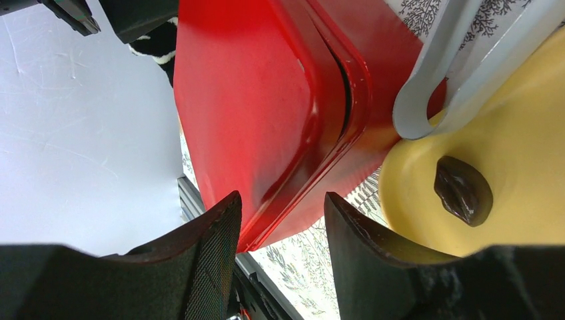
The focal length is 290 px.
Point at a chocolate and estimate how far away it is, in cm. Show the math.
Pixel: (462, 187)
Opposite edges: (448, 210), (475, 169)
Span in the image = √((475 - 448)² + (210 - 169)²) = 49 px
Real span ≈ 2.1 cm
Depth = focal length · real span / span in the image = 290 · 2.1 / 49 = 12.4 cm
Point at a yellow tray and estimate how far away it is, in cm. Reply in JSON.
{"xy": [509, 143], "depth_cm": 11.3}
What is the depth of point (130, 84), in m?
0.520
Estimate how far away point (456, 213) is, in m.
0.126
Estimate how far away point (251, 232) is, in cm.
16.7
